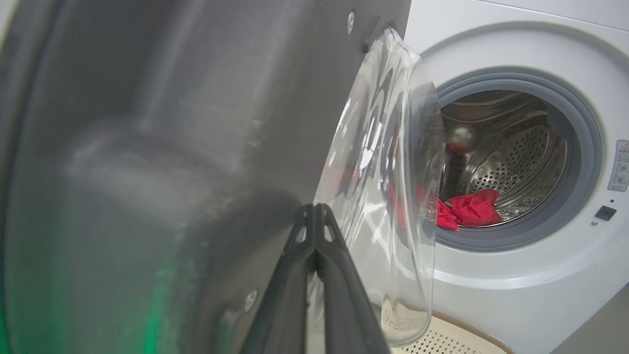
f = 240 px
Query: From where this photo was taken, how far away is the spot at pixel (440, 77)?
[a] 796 mm
[b] 401 mm
Result: [b] 401 mm
Query: In terms of distance from the camera, by what margin does the spot at pixel (453, 298) exceed the spot at pixel (470, 14)?
[a] 38 mm
[b] 193 mm
[c] 112 mm
[d] 65 mm
Result: [b] 193 mm
Query: how far apart the spot at pixel (440, 321) and the spot at pixel (453, 298)
[a] 95 mm
[b] 66 mm
Result: [b] 66 mm
Query: Work out how much farther the spot at pixel (506, 267) lies from the camera than the spot at pixel (520, 76) does.
[a] 209 mm
[b] 111 mm
[c] 391 mm
Result: [b] 111 mm
Query: Pick the nearer of the spot at pixel (439, 46) and the spot at pixel (440, 321).
[a] the spot at pixel (439, 46)
[b] the spot at pixel (440, 321)
Result: [a] the spot at pixel (439, 46)
Query: Please give distance of the spot at pixel (506, 267) from the spot at pixel (440, 77).
[a] 397 mm
[b] 1934 mm
[c] 1141 mm
[d] 673 mm
Result: [a] 397 mm
